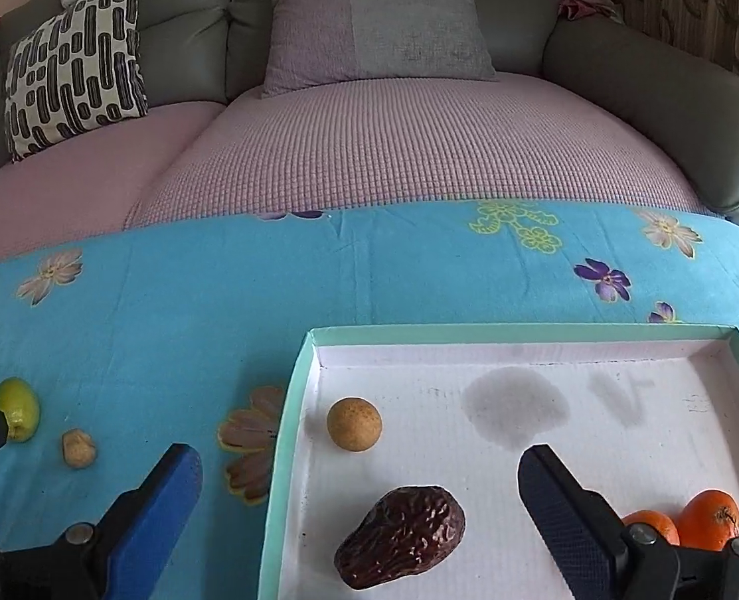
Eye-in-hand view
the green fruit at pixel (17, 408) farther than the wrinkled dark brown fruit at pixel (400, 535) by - 5.7 centimeters
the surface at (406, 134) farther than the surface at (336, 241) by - 13.5 centimeters
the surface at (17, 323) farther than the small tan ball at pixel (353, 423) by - 8.9 centimeters
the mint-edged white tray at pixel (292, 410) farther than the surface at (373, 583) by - 4.8 centimeters
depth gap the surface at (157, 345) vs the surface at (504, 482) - 7.5 centimeters
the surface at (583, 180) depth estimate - 40.4 centimeters
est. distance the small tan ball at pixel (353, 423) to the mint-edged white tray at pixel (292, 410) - 2.9 centimeters
